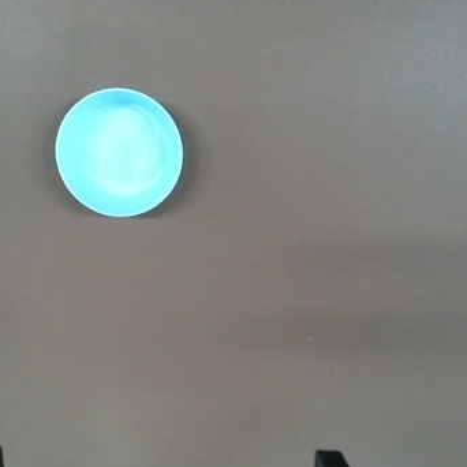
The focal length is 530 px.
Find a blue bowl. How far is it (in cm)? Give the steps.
Position in the image: (118, 141)
Edge pixels: (119, 89), (119, 216)
Apparent span = 216 - 89 = 127 px
Physical span: about 12.0 cm
Distance from the camera = focal length * physical span / apparent span = 530 * 12.0 / 127 = 50.1 cm
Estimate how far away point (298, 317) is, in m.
0.598
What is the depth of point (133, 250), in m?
0.569
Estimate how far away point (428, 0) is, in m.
0.507
